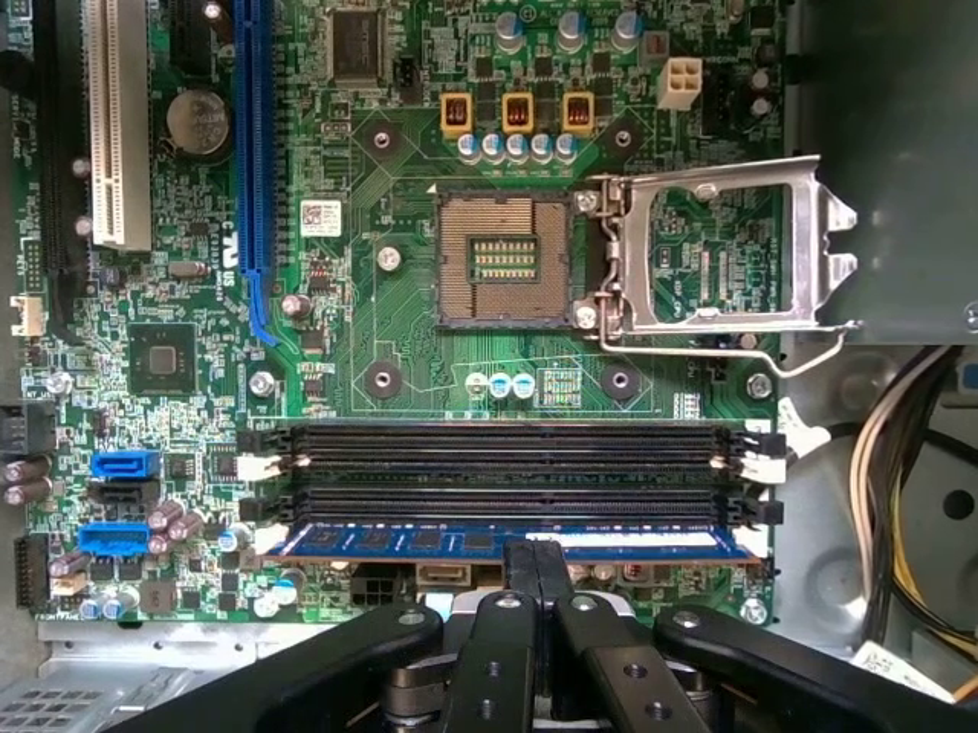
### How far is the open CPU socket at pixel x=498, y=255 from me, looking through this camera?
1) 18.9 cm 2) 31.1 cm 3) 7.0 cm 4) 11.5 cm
1

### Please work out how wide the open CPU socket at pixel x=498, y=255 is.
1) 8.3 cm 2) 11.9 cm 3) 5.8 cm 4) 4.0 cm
4

